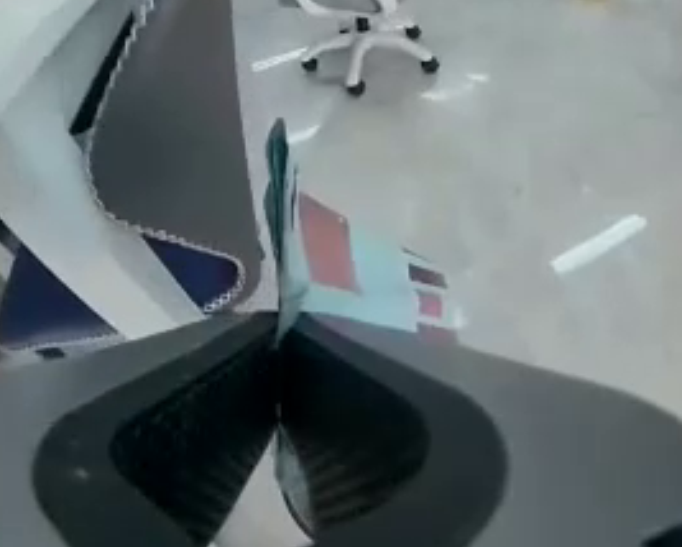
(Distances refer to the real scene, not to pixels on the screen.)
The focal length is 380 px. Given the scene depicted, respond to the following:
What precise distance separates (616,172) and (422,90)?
663 mm

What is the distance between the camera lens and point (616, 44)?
1.203 m

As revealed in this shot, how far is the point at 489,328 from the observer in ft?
2.633

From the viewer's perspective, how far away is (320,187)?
106.0cm

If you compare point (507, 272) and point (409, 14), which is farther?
point (409, 14)

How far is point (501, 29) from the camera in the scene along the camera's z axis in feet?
4.494

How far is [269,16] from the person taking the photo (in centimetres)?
182.1

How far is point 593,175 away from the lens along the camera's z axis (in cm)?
93.3

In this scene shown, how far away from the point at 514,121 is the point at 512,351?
69.7cm

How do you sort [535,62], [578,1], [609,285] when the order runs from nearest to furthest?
[609,285], [535,62], [578,1]

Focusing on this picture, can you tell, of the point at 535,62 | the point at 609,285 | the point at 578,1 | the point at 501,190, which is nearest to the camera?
the point at 609,285

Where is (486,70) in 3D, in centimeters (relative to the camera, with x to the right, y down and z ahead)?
(55.4, -69.0, 123.6)

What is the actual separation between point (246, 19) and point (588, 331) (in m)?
2.206

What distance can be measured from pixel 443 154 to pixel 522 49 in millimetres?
686

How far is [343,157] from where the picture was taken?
1.110 m

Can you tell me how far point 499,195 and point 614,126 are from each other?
0.474m

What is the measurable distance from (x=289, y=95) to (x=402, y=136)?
1.657 ft

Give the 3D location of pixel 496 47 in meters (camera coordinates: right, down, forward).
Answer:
(0.652, -0.834, 1.307)

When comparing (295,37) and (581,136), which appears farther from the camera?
(295,37)

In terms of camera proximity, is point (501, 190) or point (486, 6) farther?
point (486, 6)

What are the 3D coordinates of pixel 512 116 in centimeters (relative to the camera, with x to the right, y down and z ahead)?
(54.5, -44.7, 109.5)

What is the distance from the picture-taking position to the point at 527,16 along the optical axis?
1406 mm

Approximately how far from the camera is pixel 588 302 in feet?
2.572
